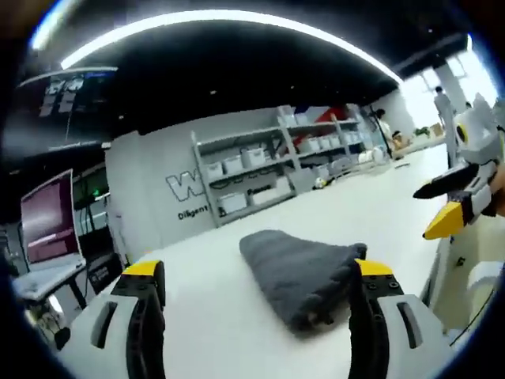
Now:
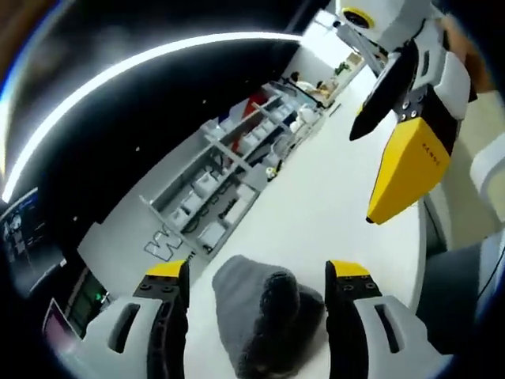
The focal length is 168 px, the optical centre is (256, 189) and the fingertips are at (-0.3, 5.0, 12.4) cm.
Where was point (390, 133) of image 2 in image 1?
[446, 203]
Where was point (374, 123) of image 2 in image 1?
[432, 194]
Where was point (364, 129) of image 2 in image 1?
[425, 195]
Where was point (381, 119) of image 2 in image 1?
[438, 195]
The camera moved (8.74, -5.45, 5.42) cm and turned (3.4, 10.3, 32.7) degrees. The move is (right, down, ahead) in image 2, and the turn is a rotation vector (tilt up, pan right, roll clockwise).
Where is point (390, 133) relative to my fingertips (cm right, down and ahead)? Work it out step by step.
In image 1: (446, 203)
Lens distortion: too large to triangulate
Depth by eye ≈ 18.9 cm
Right of the camera ≈ 21.2 cm
Down from the camera ≈ -8.8 cm
From the fingertips = (right, down, depth) − fingertips = (21.2, -8.8, 18.9) − (-0.3, 5.0, 12.4) = (21.5, -13.8, 6.5) cm
Between the fingers? no
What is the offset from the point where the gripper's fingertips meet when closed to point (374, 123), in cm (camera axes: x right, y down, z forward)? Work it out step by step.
In image 1: (432, 194)
Lens distortion: too large to triangulate
Depth by eye ≈ 14.1 cm
Right of the camera ≈ 13.0 cm
Down from the camera ≈ -7.3 cm
From the fingertips = (right, down, depth) − fingertips = (13.0, -7.3, 14.1) − (-0.3, 5.0, 12.4) = (13.3, -12.3, 1.7) cm
Between the fingers? no
